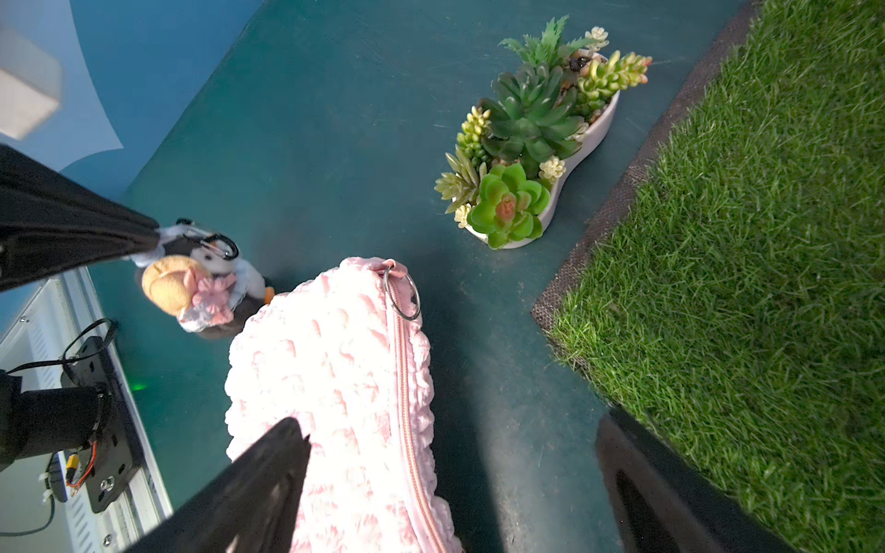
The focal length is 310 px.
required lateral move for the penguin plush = left
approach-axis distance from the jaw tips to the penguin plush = 13.5 centimeters
